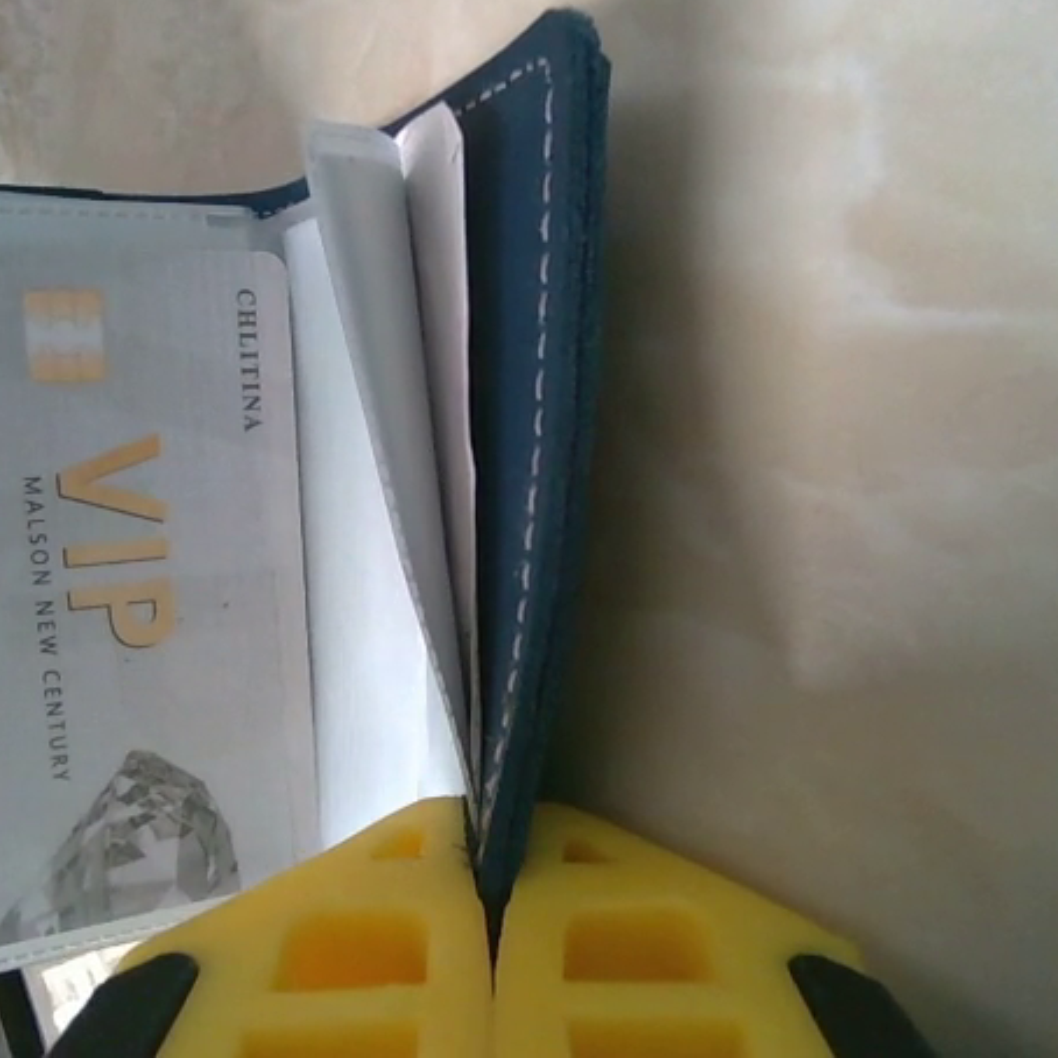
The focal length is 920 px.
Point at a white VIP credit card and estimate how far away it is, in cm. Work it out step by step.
Pixel: (38, 415)
Edge pixels: (10, 203), (112, 937)
Size in the image = sqrt((112 - 10)^2 + (937 - 203)^2) = 741 px
True size ≈ 8.4 cm
Depth = focal length * true size / size in the image = 920 * 8.4 / 741 = 10.4 cm
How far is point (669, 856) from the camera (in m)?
0.077
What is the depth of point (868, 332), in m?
0.063
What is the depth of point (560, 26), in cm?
6.7
